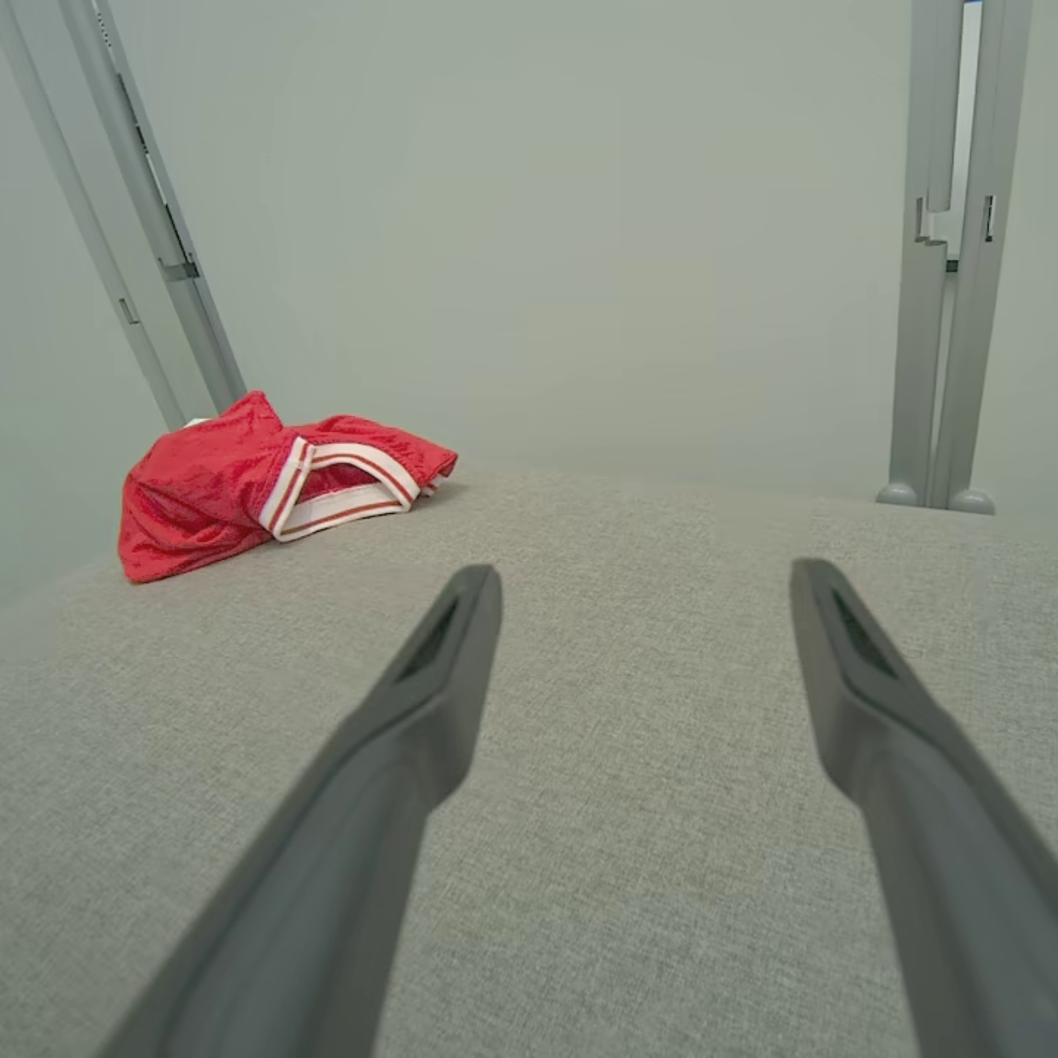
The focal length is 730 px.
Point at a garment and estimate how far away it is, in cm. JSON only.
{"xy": [244, 479], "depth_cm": 45.0}
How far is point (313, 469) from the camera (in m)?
0.485
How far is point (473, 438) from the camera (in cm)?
95.3
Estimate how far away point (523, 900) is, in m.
0.226
